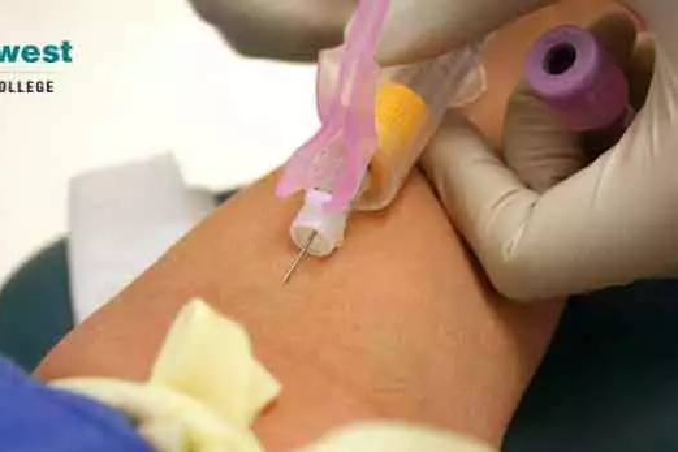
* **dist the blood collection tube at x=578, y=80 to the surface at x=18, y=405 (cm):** 14
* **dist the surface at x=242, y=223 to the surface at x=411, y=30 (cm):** 5
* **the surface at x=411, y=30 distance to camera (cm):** 39
